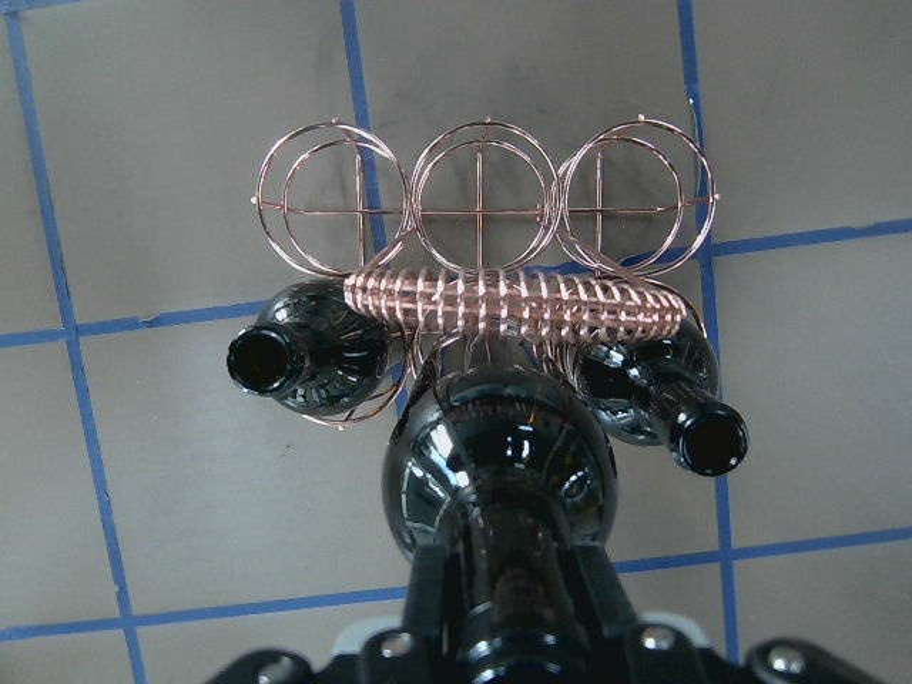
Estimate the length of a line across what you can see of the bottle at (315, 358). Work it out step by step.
Actual span ≈ 6.9 cm
Opposite edges: (262, 311), (362, 400)
Span in the image = √((362 - 262)² + (400 - 311)²) = 134 px
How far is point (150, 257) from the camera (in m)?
0.493
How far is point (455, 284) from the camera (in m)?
0.170
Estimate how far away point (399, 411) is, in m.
0.505
